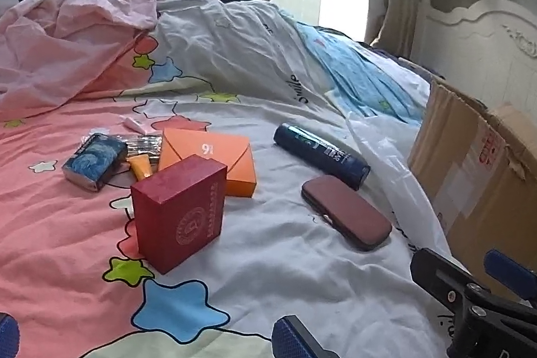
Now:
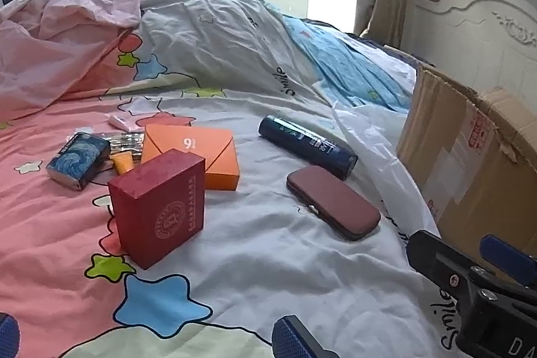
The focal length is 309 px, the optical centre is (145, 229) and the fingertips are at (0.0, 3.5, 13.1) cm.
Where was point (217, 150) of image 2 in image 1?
[235, 157]
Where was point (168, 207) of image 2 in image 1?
[189, 214]
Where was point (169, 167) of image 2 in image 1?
[191, 173]
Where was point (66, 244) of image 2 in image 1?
[83, 246]
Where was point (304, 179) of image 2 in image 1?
[319, 189]
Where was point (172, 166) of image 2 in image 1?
[194, 172]
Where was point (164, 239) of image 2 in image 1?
[184, 244]
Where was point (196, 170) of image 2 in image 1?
[218, 177]
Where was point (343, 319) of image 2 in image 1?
[354, 328]
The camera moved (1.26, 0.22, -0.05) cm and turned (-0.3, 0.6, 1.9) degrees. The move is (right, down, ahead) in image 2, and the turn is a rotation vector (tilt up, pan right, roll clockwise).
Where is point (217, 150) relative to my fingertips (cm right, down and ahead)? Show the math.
Same point in image 1: (235, 157)
Lens distortion: too large to triangulate
Depth: about 30.7 cm
Right of the camera: about 7.5 cm
Down from the camera: about -8.2 cm
Offset = (right, down, depth) - fingertips = (7.5, -8.2, 30.7) - (0.0, 3.5, 13.1) = (7.5, -11.7, 17.6) cm
Would closing now pinch that exact spot? no
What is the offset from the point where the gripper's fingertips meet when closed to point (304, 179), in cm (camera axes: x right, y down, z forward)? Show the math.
Same point in image 1: (319, 189)
Lens distortion: too large to triangulate
Depth: about 29.3 cm
Right of the camera: about 16.9 cm
Down from the camera: about -5.2 cm
Offset = (right, down, depth) - fingertips = (16.9, -5.2, 29.3) - (0.0, 3.5, 13.1) = (16.9, -8.7, 16.2) cm
Would closing now pinch that exact spot? no
